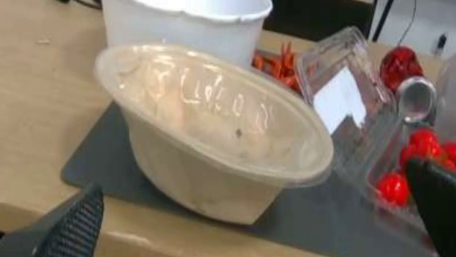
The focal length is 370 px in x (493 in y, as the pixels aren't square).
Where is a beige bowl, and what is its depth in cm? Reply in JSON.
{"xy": [222, 137], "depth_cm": 33.0}
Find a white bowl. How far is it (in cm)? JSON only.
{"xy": [142, 12], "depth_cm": 36.1}
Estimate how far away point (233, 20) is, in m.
0.376
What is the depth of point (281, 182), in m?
0.231
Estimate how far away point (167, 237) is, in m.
0.265
